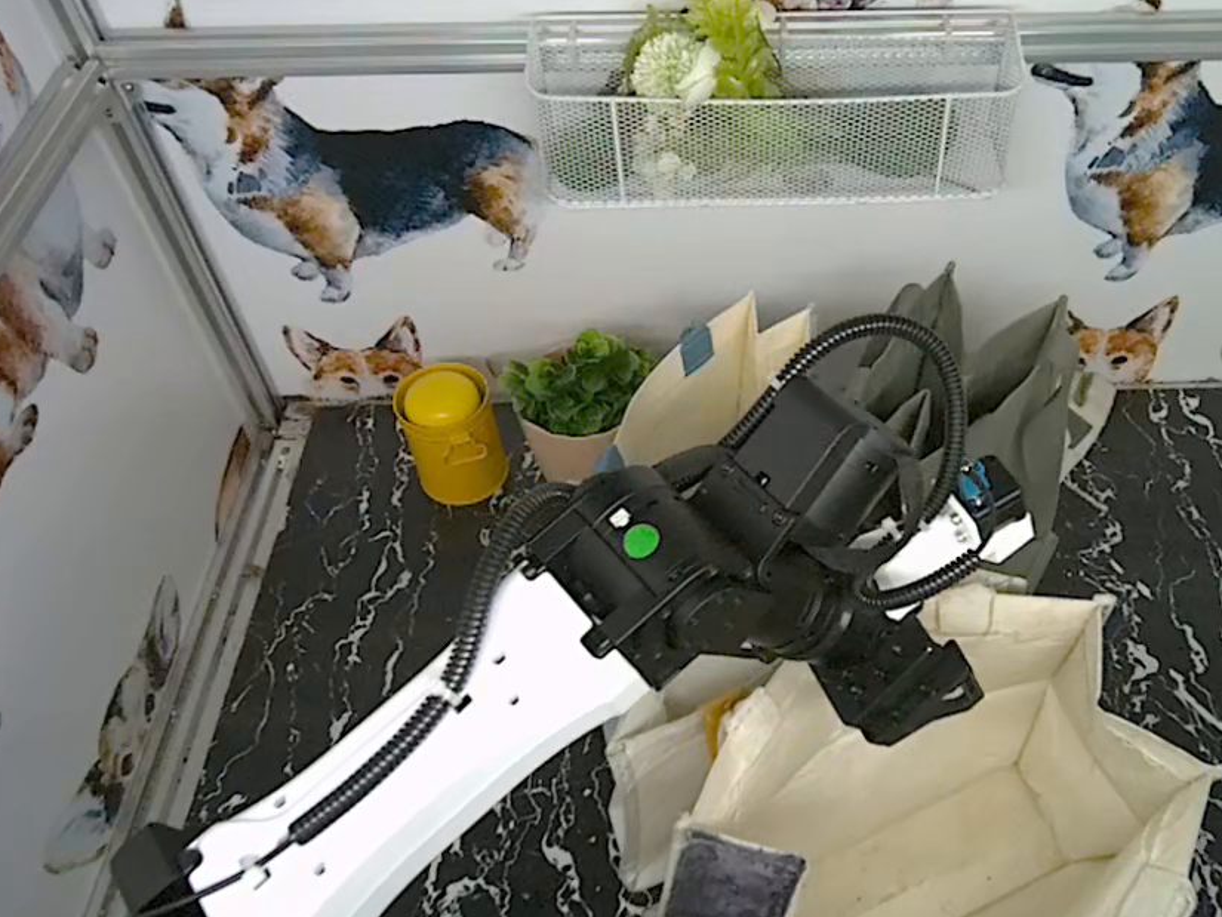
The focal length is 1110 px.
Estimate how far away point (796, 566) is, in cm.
52.5
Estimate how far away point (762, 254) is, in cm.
113.7
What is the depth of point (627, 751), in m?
0.72
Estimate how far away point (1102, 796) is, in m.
0.77
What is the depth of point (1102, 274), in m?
1.17
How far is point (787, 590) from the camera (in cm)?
51.9
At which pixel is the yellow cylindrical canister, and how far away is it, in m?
(456, 445), 1.081 m
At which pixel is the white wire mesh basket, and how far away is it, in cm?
(754, 119), 86.8 cm
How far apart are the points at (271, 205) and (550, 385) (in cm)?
33.3
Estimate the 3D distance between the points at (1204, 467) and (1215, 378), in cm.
16.0
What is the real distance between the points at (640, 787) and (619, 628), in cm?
37.1
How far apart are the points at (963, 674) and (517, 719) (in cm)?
23.9
